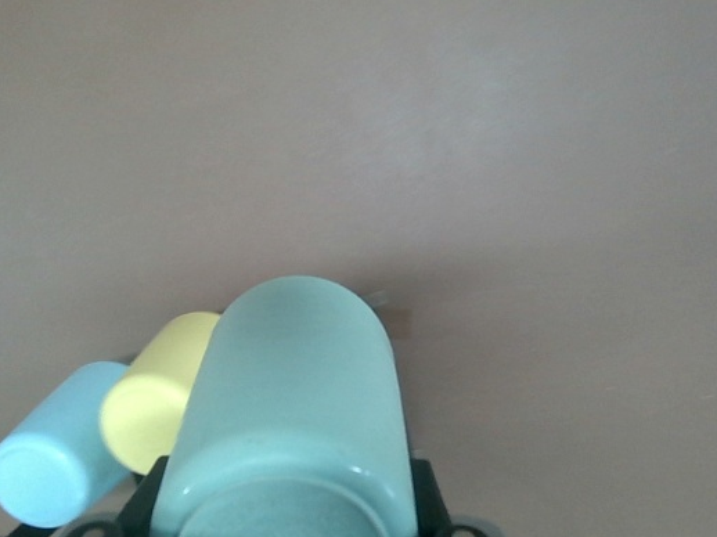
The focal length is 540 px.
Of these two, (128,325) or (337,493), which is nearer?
(337,493)

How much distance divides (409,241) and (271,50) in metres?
0.170

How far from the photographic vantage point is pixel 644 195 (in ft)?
1.272

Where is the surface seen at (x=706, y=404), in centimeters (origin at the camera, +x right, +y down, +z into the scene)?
(25.9, 10.2, 40.5)

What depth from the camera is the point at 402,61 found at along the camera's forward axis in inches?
15.10

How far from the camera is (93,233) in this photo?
0.412 meters

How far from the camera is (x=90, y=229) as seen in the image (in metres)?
0.412

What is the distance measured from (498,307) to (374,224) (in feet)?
0.366

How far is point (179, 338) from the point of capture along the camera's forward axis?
0.993 ft

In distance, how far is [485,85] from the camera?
0.383 meters

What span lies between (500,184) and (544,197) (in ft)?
0.107

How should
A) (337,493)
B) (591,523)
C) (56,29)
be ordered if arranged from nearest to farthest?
1. (337,493)
2. (56,29)
3. (591,523)

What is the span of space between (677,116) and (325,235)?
25.7 centimetres

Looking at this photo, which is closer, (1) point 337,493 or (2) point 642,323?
(1) point 337,493

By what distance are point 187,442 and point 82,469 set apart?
192mm

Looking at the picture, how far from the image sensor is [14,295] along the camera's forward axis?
1.386ft

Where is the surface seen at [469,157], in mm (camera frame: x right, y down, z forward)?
(79, -79, 390)

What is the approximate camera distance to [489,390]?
0.412m

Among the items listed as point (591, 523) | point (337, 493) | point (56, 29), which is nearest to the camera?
point (337, 493)

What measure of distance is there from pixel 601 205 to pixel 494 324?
113 mm

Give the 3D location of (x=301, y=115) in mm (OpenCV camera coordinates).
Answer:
(-42, -111, 392)

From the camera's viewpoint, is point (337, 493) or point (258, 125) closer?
point (337, 493)

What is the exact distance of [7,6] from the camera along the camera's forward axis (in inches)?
15.43
